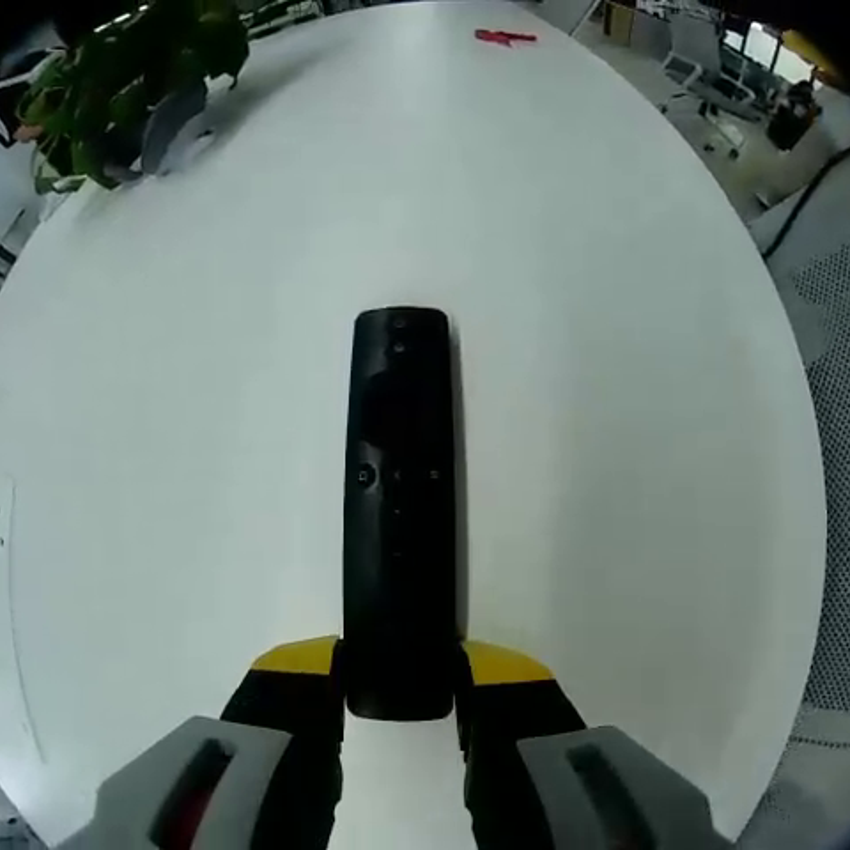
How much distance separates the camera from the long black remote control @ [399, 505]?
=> About 11.6 centimetres.
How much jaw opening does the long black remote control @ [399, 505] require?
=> About 3.6 centimetres.
